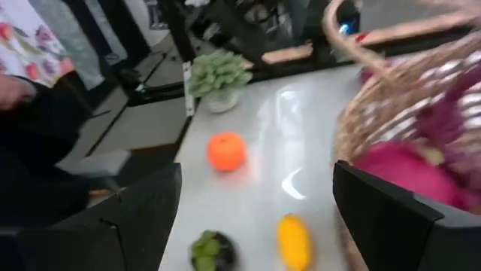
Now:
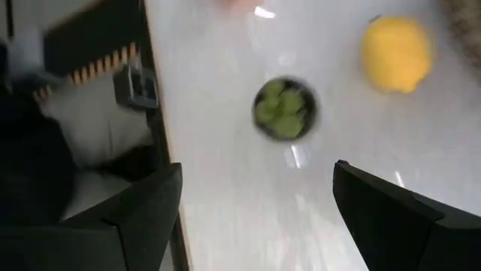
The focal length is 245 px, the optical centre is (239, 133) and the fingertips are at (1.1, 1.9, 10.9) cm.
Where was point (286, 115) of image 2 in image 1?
[205, 255]
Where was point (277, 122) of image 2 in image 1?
[199, 258]
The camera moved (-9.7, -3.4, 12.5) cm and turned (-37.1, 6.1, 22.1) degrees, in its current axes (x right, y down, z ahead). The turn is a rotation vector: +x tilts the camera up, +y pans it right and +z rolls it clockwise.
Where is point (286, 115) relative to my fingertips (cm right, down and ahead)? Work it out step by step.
In image 1: (205, 255)
Lens distortion: small
Corrected for the turn = (205, 255) rotated by (37.1, -6.1, -22.1) degrees = (198, 99)
Parallax in x = 198 - 286 = -88 px
Pixels from centre = 198 - 239 = -41 px
Depth = (focal length · move right - pixels from centre · move ahead) / parallax = (245 · (-9.7) - (-41) · 12.5) / (-88) = (-2376.5 - (-512.5)) / (-88) = -1864 / (-88) = 21.2 cm
Right of the camera = (x - centre x) · depth / focal length = (286 - 239) · 21.2 / 245 = 4.1 cm
Down from the camera = (y - centre y) · depth / focal length = (115 - 133) · 21.2 / 245 = -1.6 cm
Offset = (right, down, depth) - fingertips = (4.1, -1.6, 21.2) - (1.1, 1.9, 10.9) = (3.0, -3.5, 10.3) cm
If I closed now, would that point be between the fingertips? no
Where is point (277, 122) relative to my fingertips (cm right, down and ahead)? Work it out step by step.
In image 1: (199, 258)
Lens distortion: small
Corrected for the turn = (199, 258) rotated by (37.1, -6.1, -22.1) degrees = (194, 104)
Parallax in x = 194 - 277 = -83 px
Pixels from centre = 194 - 239 = -45 px
Depth = (focal length · move right - pixels from centre · move ahead) / parallax = (245 · (-9.7) - (-45) · 12.5) / (-83) = (-2376.5 - (-562.5)) / (-83) = -1814 / (-83) = 21.9 cm
Right of the camera = (x - centre x) · depth / focal length = (277 - 239) · 21.9 / 245 = 3.4 cm
Down from the camera = (y - centre y) · depth / focal length = (122 - 133) · 21.9 / 245 = -1.0 cm
Offset = (right, down, depth) - fingertips = (3.4, -1.0, 21.9) - (1.1, 1.9, 10.9) = (2.3, -2.9, 11.0) cm
If I closed now, would that point be between the fingertips? no
